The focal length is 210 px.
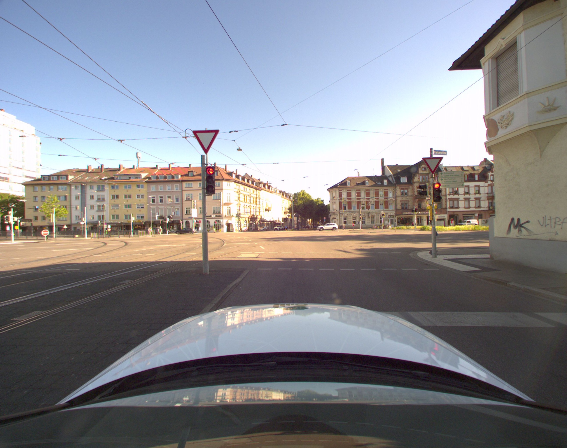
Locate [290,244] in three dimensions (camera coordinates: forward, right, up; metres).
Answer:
(15.17, 0.21, -1.51)

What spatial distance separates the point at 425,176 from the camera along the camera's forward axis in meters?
56.7

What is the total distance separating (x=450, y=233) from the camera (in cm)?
2286

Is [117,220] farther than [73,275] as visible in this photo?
Yes

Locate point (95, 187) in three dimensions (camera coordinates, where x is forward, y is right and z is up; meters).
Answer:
(58.56, -53.02, 9.51)

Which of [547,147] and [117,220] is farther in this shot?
[117,220]

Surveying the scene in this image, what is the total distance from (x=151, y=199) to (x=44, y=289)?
63072mm

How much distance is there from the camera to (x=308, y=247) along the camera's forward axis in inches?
507

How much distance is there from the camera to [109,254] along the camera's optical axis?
11.3 metres

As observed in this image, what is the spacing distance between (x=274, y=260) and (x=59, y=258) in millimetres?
10723

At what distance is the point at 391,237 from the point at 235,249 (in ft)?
49.9

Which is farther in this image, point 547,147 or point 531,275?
point 547,147

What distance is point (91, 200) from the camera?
5862 centimetres

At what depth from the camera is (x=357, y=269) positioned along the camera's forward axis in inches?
274

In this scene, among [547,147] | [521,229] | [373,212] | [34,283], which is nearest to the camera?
[34,283]

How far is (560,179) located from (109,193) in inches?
3055

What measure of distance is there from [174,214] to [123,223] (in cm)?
1391

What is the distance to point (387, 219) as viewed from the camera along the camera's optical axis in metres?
57.3

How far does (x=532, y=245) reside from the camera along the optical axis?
20.8 ft

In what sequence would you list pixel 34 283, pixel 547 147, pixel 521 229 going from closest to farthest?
1. pixel 34 283
2. pixel 547 147
3. pixel 521 229

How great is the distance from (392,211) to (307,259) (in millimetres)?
55677

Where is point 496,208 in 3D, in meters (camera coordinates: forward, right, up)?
(7.50, 7.38, 0.51)

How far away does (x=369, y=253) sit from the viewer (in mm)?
10480
